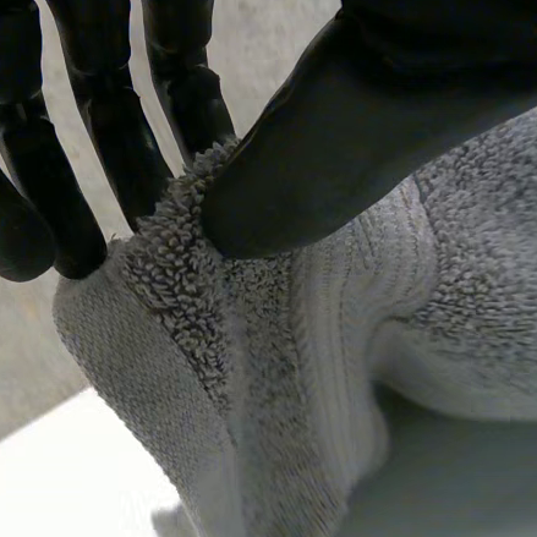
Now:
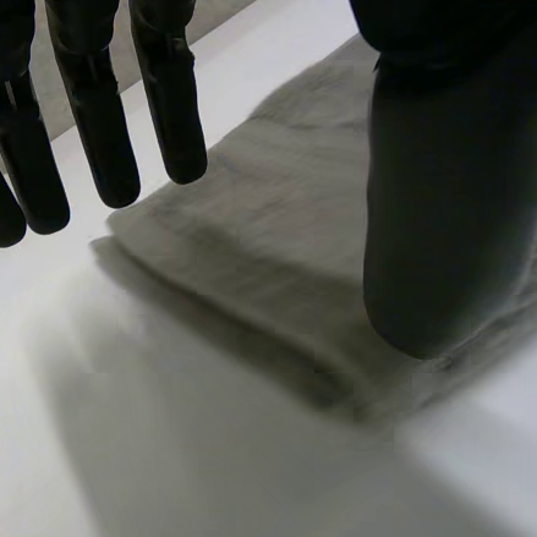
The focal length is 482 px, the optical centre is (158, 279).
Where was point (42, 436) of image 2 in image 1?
out of view
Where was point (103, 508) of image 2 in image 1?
out of view
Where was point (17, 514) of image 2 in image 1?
out of view
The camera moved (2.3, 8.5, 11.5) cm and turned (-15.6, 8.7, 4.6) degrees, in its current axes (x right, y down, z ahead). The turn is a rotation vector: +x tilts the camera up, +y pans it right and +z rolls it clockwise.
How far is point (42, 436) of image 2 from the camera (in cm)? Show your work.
Match in image 1: out of view, so can't triangulate
Estimated depth: about 20.1 cm
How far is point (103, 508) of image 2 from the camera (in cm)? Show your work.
Match in image 1: out of view, so can't triangulate
Estimated depth: about 16.0 cm
